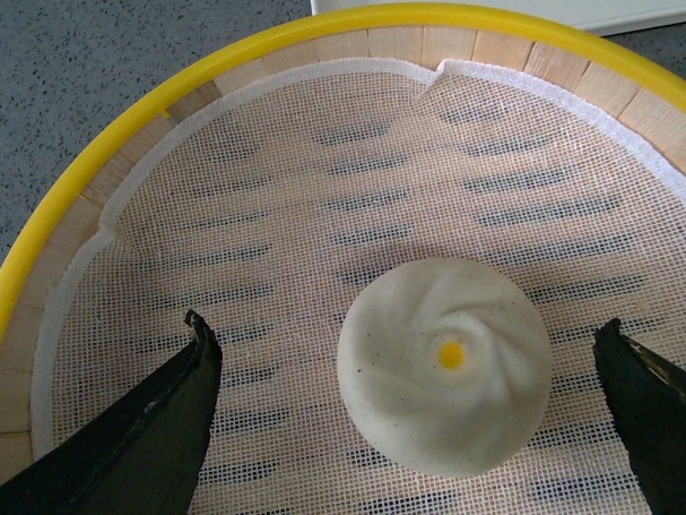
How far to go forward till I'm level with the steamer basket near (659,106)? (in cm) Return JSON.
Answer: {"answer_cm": 5.3}
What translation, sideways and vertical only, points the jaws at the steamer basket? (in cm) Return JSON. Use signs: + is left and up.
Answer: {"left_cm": -7.6, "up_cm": 4.1}
